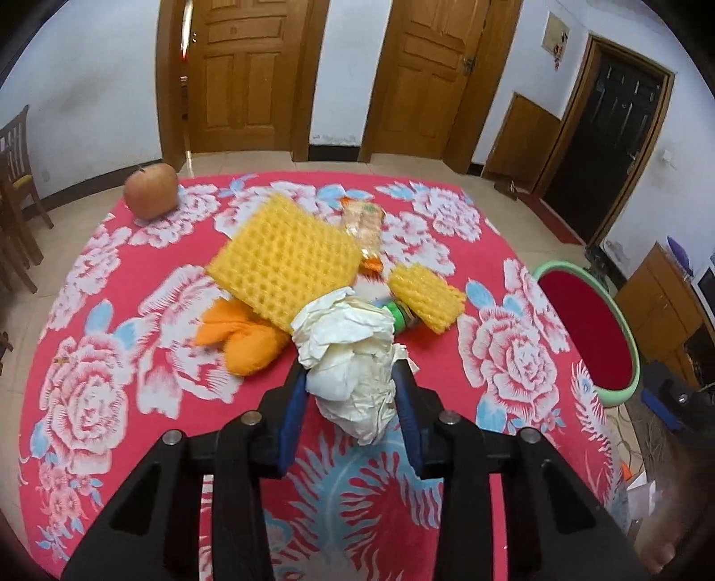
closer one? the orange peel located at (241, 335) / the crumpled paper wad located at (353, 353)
The crumpled paper wad
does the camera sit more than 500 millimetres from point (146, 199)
No
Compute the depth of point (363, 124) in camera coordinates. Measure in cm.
156.3 centimetres
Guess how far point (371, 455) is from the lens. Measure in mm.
144 millimetres
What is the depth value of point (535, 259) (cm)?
139.3 centimetres
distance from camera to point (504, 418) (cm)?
16.9 centimetres
